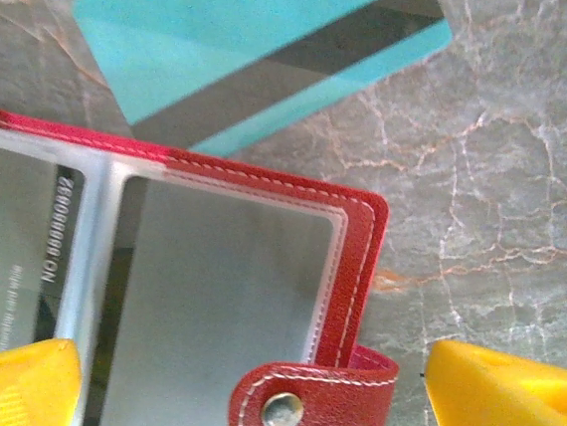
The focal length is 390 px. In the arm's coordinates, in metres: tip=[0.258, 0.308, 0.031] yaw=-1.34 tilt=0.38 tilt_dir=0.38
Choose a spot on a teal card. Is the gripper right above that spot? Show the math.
Teal card: pixel (259, 57)
Going straight down, the gripper lands at: (254, 359)
Error right in the image ≈ 0.001 m
Error up in the image ≈ 0.075 m
Image right, in the arm's axes = (cos(yaw), sin(yaw)) = (cos(-1.34), sin(-1.34)) = (0.229, -0.973)
Image up, in the arm's axes = (-sin(yaw), cos(yaw)) = (0.973, 0.229)
Move = error right × image right + error up × image up = 0.001 × (0.229, -0.973) + 0.075 × (0.973, 0.229) = (0.073, 0.016) m
Goal = tip + move = (0.258, 0.308) + (0.073, 0.016) = (0.331, 0.324) m
Length of the move = √(0.073² + 0.016²) = 0.075 m
Lined up (within 0.02 m)? 0.075 ≥ 0.02, so no
